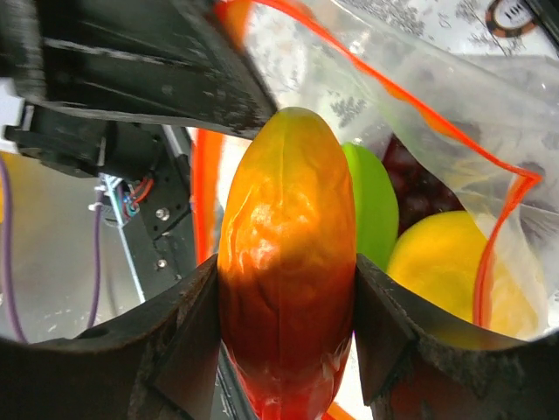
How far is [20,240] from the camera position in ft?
1.981

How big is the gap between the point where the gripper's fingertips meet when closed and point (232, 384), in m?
0.246

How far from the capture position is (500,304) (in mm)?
239

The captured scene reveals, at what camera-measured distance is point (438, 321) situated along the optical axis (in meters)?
0.079

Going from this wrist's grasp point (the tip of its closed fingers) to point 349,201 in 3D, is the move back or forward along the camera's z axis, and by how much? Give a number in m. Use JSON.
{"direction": "back", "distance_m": 0.030}

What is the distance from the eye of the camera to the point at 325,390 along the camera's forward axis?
0.124m

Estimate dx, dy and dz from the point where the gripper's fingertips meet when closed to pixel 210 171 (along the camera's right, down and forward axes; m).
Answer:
(-0.034, -0.037, 0.019)

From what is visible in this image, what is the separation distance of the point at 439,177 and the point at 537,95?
0.278 ft

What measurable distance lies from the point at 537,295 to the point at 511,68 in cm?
16.1

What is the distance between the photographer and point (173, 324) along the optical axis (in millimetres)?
82

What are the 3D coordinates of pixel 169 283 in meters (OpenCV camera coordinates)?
(-0.118, 0.078, 0.406)

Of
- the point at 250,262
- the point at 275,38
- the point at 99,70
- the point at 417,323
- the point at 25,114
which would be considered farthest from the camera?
the point at 275,38

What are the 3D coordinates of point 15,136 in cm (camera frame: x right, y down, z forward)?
(-22.3, -6.2, 32.3)

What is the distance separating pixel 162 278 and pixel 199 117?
1.017 ft

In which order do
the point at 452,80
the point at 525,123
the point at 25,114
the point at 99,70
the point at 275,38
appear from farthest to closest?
the point at 275,38 → the point at 25,114 → the point at 452,80 → the point at 525,123 → the point at 99,70

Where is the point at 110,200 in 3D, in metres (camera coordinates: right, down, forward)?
(-0.218, -0.012, 0.493)

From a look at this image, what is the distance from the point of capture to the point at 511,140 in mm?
261

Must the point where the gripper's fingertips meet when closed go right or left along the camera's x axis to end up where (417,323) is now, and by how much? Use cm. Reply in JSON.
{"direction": "right", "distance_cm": 2.5}

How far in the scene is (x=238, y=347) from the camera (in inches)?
4.71

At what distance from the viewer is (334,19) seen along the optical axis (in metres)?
0.358

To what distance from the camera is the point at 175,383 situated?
7.9 centimetres

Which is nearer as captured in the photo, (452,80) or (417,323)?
(417,323)

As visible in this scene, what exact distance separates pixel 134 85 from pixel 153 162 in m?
0.320

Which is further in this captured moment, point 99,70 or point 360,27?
point 360,27

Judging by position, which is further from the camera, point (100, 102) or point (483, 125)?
point (483, 125)

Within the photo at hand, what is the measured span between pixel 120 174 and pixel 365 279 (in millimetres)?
377

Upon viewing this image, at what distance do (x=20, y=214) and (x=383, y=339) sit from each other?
2.272ft
